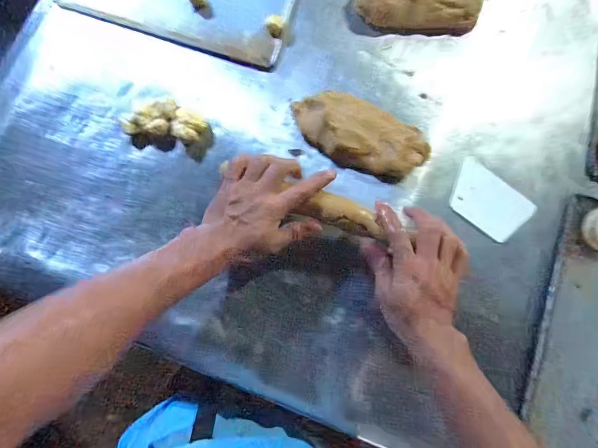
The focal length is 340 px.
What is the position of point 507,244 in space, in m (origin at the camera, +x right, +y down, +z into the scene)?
(0.290, 0.029, 0.469)

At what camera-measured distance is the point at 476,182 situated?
480 mm

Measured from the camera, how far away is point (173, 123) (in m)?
0.46

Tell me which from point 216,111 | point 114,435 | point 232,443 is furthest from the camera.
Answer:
point 216,111

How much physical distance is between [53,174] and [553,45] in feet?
2.52

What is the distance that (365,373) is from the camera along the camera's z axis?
400 mm

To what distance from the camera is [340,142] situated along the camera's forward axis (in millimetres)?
455

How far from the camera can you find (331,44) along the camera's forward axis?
1.679 feet

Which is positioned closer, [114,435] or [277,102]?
[114,435]

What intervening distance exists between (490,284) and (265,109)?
16.00 inches

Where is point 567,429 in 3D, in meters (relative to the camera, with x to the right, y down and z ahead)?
(0.342, 0.262, 0.431)

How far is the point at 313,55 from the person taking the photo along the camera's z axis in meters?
0.51

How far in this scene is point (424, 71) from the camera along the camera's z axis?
1.648 feet

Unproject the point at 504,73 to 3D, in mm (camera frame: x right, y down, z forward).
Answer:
(307, -224, 504)

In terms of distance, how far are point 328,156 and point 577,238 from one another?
35.7cm

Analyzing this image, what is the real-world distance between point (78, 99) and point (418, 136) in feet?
1.59

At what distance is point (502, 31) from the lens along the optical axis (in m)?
0.53

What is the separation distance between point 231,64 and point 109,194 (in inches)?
10.35

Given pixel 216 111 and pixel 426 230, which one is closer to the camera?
pixel 426 230

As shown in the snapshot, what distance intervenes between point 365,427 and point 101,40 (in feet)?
2.07

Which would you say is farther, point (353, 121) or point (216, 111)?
point (216, 111)

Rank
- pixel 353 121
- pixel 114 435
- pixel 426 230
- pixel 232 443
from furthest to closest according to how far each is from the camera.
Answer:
pixel 353 121 → pixel 426 230 → pixel 232 443 → pixel 114 435

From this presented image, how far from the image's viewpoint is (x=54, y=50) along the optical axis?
493 mm
